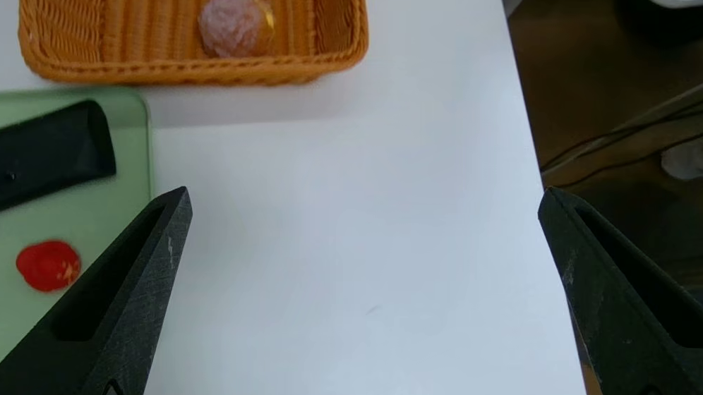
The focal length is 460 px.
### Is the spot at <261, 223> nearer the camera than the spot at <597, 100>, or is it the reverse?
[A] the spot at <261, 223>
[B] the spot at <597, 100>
A

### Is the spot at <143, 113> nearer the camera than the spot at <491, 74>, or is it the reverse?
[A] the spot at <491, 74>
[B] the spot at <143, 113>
B

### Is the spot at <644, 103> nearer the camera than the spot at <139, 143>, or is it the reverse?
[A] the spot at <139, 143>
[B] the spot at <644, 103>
A

